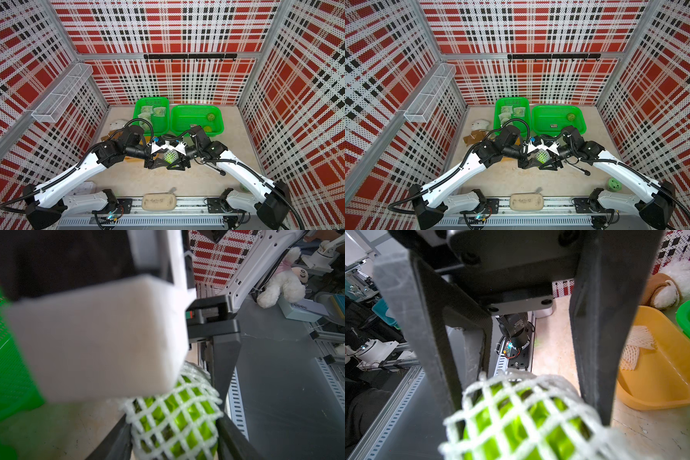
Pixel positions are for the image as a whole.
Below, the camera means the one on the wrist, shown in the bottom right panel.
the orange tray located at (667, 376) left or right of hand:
Right
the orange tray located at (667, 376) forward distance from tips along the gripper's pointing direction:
18.6cm
